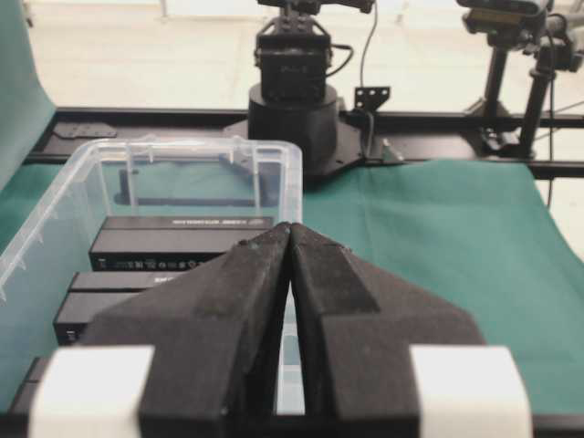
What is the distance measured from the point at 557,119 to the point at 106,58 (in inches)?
114.03

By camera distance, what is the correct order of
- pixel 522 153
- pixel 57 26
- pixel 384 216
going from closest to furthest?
pixel 384 216, pixel 522 153, pixel 57 26

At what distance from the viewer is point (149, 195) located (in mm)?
529

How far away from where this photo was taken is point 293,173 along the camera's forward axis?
48.0cm

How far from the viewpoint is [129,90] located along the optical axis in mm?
2911

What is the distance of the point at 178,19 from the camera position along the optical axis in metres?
4.046

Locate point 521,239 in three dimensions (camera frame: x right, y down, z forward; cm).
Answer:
(27.2, 2.7, 65.6)

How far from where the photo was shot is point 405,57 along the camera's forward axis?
10.755 ft

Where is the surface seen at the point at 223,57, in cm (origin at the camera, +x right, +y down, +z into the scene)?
(-33.9, -91.0, 335.4)

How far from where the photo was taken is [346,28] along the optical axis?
3570mm

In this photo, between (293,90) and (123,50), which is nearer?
(293,90)

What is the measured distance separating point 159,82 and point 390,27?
65.10 inches

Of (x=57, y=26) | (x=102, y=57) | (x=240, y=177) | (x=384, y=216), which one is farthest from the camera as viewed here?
(x=57, y=26)

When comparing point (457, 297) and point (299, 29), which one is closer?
point (457, 297)

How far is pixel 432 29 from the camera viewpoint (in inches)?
148.60

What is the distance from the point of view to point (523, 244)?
25.56 inches

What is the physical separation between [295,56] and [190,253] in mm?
369

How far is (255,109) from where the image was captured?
75.4 centimetres

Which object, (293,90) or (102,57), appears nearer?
(293,90)

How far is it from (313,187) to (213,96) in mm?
2206

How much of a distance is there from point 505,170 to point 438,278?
10.09 inches

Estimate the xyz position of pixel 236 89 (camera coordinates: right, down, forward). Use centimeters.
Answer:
(-22.7, -63.3, 292.7)

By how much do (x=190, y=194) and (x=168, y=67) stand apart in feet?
9.373
